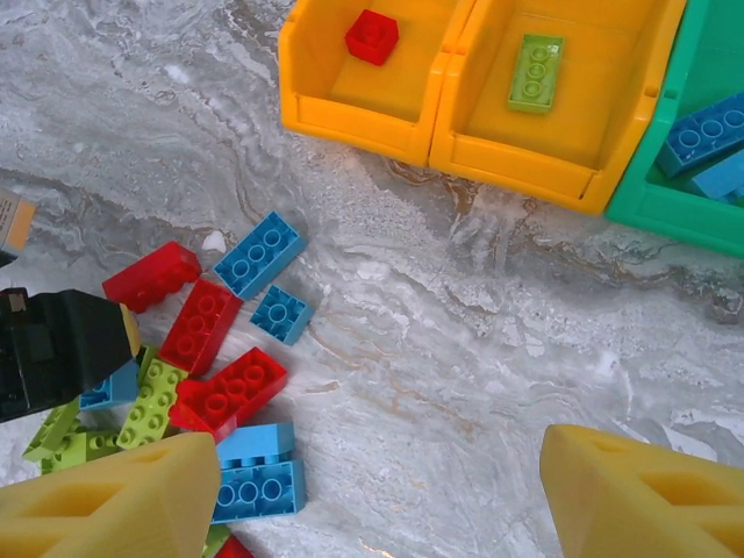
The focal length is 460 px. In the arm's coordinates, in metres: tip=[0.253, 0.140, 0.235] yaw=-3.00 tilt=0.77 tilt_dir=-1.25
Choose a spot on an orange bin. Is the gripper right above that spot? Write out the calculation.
Orange bin: at (523, 163)
Spot straight below the gripper: (436, 432)
Gap right in the picture ≈ 0.069 m
Gap up in the picture ≈ 0.166 m
Picture right, in the arm's axes = (cos(yaw), sin(yaw)) = (cos(-3.00), sin(-3.00)) = (-0.990, -0.141)
Picture up, in the arm's axes = (-sin(yaw), cos(yaw)) = (0.141, -0.990)
Move = gap right × picture right + gap up × picture up = 0.069 × (-0.990, -0.141) + 0.166 × (0.141, -0.990) = (-0.045, -0.174) m
Target = tip + move = (0.253, 0.140) + (-0.045, -0.174) = (0.208, -0.034) m
Distance to move = √((-0.045)² + (-0.174)²) = 0.180 m
Lined up (within 0.02 m)? 0.180 ≥ 0.02, so no
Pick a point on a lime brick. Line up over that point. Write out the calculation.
Lime brick: at (534, 72)
Spot straight below the gripper: (436, 432)
Gap right in the picture ≈ 0.092 m
Gap up in the picture ≈ 0.260 m
Picture right, in the arm's axes = (cos(yaw), sin(yaw)) = (cos(-3.00), sin(-3.00)) = (-0.990, -0.141)
Picture up, in the arm's axes = (-sin(yaw), cos(yaw)) = (0.141, -0.990)
Move = gap right × picture right + gap up × picture up = 0.092 × (-0.990, -0.141) + 0.260 × (0.141, -0.990) = (-0.054, -0.270) m
Target = tip + move = (0.253, 0.140) + (-0.054, -0.270) = (0.199, -0.130) m
Distance to move = √((-0.054)² + (-0.270)²) = 0.275 m
Lined up already (within 0.02 m)? 0.275 ≥ 0.02, so no
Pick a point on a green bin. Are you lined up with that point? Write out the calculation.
Green bin: at (674, 215)
Spot straight below the gripper: (436, 432)
Gap right in the picture ≈ 0.154 m
Gap up in the picture ≈ 0.123 m
Picture right, in the arm's axes = (cos(yaw), sin(yaw)) = (cos(-3.00), sin(-3.00)) = (-0.990, -0.141)
Picture up, in the arm's axes = (-sin(yaw), cos(yaw)) = (0.141, -0.990)
Move = gap right × picture right + gap up × picture up = 0.154 × (-0.990, -0.141) + 0.123 × (0.141, -0.990) = (-0.135, -0.143) m
Target = tip + move = (0.253, 0.140) + (-0.135, -0.143) = (0.118, -0.003) m
Distance to move = √((-0.135)² + (-0.143)²) = 0.197 m
Lined up (within 0.02 m)? 0.197 ≥ 0.02, so no
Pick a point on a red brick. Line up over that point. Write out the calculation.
Red brick: at (372, 35)
Spot straight below the gripper: (436, 432)
Gap right in the picture ≈ -0.031 m
Gap up in the picture ≈ 0.307 m
Picture right, in the arm's axes = (cos(yaw), sin(yaw)) = (cos(-3.00), sin(-3.00)) = (-0.990, -0.141)
Picture up, in the arm's axes = (-sin(yaw), cos(yaw)) = (0.141, -0.990)
Move = gap right × picture right + gap up × picture up = -0.031 × (-0.990, -0.141) + 0.307 × (0.141, -0.990) = (0.074, -0.300) m
Target = tip + move = (0.253, 0.140) + (0.074, -0.300) = (0.327, -0.160) m
Distance to move = √(0.074² + (-0.300)²) = 0.309 m
Lined up already (within 0.02 m)? 0.309 ≥ 0.02, so no
